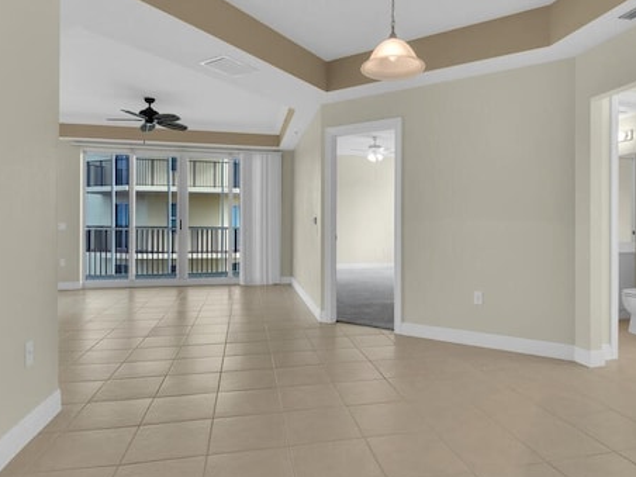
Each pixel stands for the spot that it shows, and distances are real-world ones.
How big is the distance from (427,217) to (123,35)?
300cm

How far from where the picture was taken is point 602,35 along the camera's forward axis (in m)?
3.08

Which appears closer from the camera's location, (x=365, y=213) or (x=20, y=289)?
(x=20, y=289)

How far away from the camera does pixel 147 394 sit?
9.95 ft

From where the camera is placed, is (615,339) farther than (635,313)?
No

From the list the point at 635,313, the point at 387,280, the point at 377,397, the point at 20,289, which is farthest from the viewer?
the point at 387,280

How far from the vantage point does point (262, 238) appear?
8.09 meters

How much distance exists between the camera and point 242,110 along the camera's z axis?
262 inches

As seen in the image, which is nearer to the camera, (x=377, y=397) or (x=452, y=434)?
(x=452, y=434)

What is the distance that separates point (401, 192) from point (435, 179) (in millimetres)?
378

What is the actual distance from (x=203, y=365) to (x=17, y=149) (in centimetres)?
208

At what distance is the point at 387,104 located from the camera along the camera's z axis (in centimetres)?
459

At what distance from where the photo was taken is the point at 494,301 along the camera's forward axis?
157 inches

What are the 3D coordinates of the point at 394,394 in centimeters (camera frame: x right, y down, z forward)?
(51, 103, 296)

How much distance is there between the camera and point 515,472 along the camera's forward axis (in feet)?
6.61

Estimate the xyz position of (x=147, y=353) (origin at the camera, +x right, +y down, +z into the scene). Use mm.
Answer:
(-1465, 989, 3966)

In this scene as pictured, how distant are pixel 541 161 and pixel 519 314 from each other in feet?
4.40

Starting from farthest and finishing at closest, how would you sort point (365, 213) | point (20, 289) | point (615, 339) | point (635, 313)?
point (365, 213)
point (635, 313)
point (615, 339)
point (20, 289)

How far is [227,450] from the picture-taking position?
228 centimetres

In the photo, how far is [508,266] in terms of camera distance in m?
3.91

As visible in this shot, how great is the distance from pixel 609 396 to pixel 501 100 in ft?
8.19

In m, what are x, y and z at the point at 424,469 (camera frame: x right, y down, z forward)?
(0.49, 1.05, 2.06)

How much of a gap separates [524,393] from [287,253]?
581 cm
